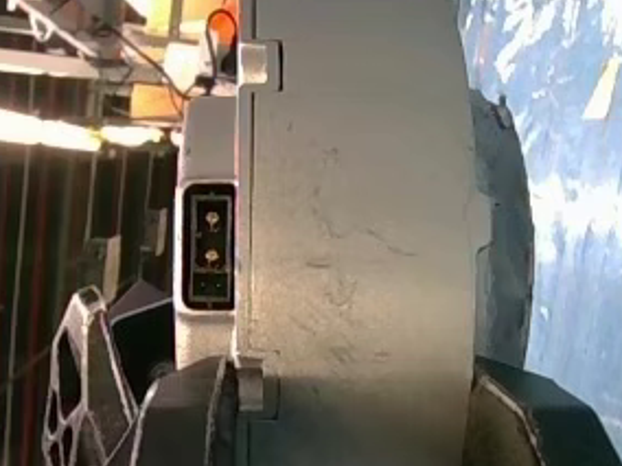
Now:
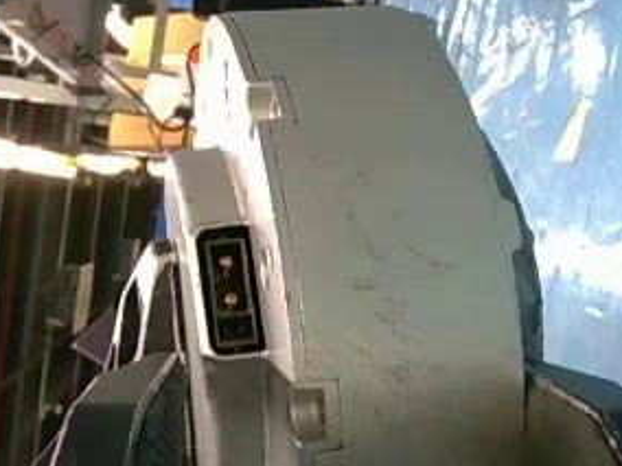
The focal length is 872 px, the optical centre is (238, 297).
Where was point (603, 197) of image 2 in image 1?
out of view
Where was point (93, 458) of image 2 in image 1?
on the gripper
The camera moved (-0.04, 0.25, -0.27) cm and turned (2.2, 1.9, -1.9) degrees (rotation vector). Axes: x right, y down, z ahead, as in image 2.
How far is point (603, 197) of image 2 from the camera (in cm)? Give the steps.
In image 1: out of view, so can't triangulate
Depth by eye ~ 30.8 cm
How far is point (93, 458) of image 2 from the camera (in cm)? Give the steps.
In image 1: it moves with the camera, so can't triangulate
Depth by eye ~ 7.6 cm
